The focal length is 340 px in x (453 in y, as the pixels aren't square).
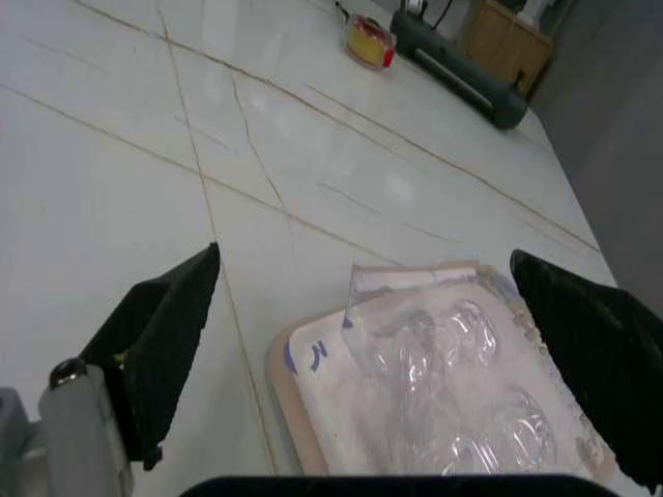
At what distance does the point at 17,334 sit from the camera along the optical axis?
0.117m

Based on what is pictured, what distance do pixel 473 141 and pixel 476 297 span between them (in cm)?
23.6

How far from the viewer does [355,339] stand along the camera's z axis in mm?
170

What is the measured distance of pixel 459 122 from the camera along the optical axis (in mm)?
434

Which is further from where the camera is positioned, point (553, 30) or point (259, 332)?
point (553, 30)

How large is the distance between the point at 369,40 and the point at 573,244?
27.9cm

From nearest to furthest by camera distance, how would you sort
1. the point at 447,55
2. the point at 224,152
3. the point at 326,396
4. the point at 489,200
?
the point at 326,396
the point at 224,152
the point at 489,200
the point at 447,55

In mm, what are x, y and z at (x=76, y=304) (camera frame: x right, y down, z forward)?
(-99, 16, 130)

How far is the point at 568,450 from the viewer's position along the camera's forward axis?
0.582 ft

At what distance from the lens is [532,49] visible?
1712 millimetres

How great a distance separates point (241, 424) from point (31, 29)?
249mm

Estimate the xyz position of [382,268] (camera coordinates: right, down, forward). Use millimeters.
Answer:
(34, 9, 209)

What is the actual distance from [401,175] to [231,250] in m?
0.170

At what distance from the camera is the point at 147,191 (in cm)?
17.7

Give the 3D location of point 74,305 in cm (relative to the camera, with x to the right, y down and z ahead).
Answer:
(-9.9, 1.6, 12.9)

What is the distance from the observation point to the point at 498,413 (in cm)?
17.5

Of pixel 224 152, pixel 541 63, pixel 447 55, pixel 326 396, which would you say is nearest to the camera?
pixel 326 396

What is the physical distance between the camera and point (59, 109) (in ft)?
0.618

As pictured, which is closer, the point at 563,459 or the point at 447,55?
the point at 563,459

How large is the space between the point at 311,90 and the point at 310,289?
19.9 centimetres

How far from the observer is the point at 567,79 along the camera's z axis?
1442 millimetres

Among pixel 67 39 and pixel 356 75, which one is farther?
pixel 356 75

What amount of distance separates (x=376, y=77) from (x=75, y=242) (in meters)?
0.359
